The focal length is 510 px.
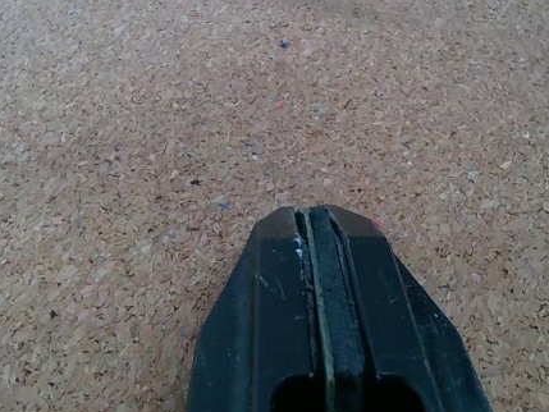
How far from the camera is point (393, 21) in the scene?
0.16m

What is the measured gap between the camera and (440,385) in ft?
0.20

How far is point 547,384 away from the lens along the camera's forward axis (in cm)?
8.9

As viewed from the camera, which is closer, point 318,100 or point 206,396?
point 206,396

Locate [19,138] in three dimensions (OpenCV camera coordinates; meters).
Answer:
(-0.067, -0.018, 0.131)

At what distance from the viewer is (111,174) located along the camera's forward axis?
0.12m

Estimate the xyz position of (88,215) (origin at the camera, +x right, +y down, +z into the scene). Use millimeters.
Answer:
(-42, 2, 115)

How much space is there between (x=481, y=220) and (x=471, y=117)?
0.110 feet

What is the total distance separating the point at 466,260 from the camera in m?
0.10

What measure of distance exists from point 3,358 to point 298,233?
0.06 meters

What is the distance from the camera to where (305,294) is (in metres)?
0.07

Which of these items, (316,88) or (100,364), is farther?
(316,88)

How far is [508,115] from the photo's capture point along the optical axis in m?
0.13

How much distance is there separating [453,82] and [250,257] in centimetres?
8.8

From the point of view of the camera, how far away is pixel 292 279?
7.3cm

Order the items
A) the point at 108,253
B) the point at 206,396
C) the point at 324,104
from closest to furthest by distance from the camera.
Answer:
1. the point at 206,396
2. the point at 108,253
3. the point at 324,104

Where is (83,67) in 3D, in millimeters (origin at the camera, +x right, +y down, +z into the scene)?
(-58, -42, 150)

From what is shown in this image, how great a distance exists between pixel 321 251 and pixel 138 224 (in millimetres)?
50

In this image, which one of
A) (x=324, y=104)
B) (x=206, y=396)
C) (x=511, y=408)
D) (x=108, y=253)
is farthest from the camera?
(x=324, y=104)

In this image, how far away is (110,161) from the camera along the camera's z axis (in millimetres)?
125

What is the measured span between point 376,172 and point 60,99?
9.0 cm

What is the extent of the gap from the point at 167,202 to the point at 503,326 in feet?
0.24

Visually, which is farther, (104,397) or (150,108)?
(150,108)
